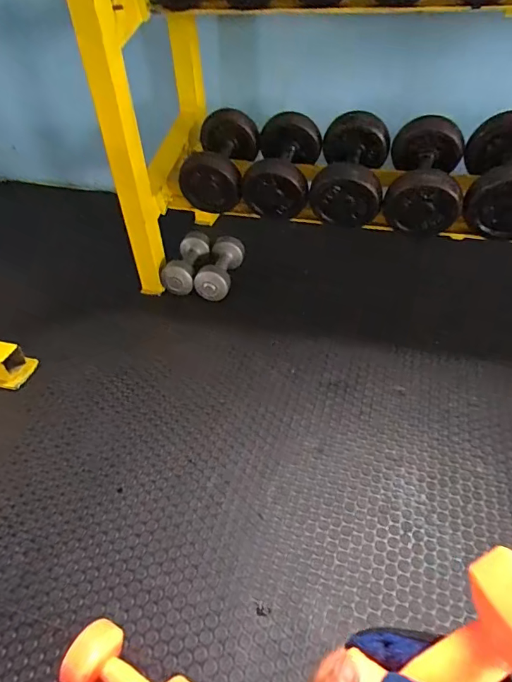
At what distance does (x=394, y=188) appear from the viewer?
3.200 feet

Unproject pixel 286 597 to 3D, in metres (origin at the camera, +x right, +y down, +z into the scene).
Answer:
(0.047, 0.390, 0.695)

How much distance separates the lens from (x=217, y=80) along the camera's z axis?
1320 mm

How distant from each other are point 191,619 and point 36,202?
4.272ft

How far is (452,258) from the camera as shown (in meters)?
1.031

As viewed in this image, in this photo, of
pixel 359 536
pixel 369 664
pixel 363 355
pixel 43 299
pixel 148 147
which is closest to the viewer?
pixel 369 664

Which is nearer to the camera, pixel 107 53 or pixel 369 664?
pixel 369 664

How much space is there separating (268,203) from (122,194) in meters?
0.342

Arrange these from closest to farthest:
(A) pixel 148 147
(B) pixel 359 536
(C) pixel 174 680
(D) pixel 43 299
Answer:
(C) pixel 174 680, (B) pixel 359 536, (A) pixel 148 147, (D) pixel 43 299

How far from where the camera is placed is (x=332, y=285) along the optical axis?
3.680ft

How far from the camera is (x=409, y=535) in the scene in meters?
0.756

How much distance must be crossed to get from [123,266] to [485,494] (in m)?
1.539

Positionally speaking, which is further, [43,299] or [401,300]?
[43,299]

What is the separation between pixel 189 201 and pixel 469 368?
2.534 ft

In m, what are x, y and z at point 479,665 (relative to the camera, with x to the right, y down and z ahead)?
(0.143, 0.209, 0.294)

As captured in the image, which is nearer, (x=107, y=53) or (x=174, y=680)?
(x=174, y=680)

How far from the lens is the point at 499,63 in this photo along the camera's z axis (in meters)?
1.229

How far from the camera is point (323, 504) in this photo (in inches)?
31.75

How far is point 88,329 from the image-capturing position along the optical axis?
71.69 inches

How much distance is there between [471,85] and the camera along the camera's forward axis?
128.0 cm

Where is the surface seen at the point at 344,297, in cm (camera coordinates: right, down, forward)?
(21.7, -10.7, 112.1)

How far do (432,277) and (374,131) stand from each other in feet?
1.202

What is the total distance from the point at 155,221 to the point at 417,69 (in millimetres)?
852
